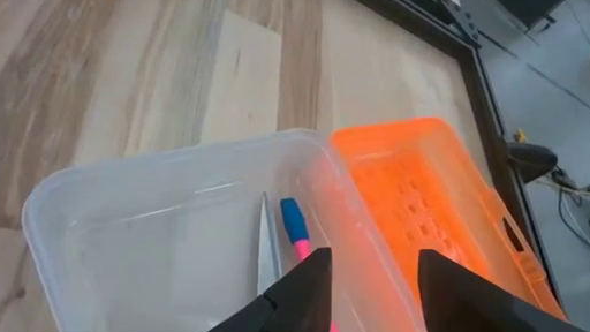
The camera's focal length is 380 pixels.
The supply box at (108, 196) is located 4.6 in from the end effector's fingertips.
